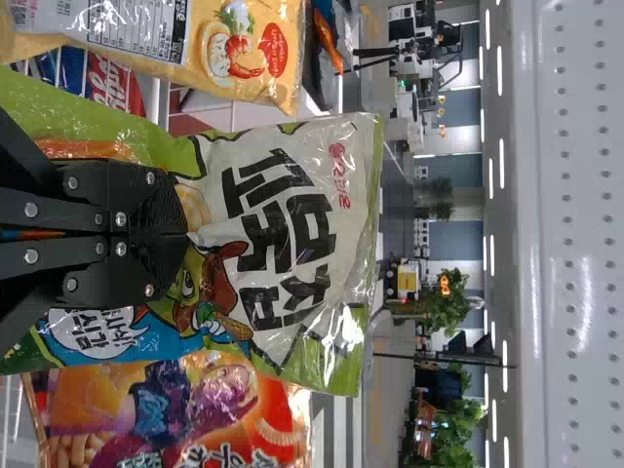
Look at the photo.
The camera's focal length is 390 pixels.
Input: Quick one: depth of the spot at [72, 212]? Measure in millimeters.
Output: 116 millimeters
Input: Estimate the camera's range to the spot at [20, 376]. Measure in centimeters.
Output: 27.9 centimeters
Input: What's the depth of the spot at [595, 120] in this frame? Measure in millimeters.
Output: 274 millimeters
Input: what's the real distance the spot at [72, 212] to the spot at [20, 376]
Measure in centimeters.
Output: 24.4 centimeters
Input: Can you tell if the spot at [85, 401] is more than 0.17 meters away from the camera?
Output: yes
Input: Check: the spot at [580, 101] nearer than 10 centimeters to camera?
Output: no
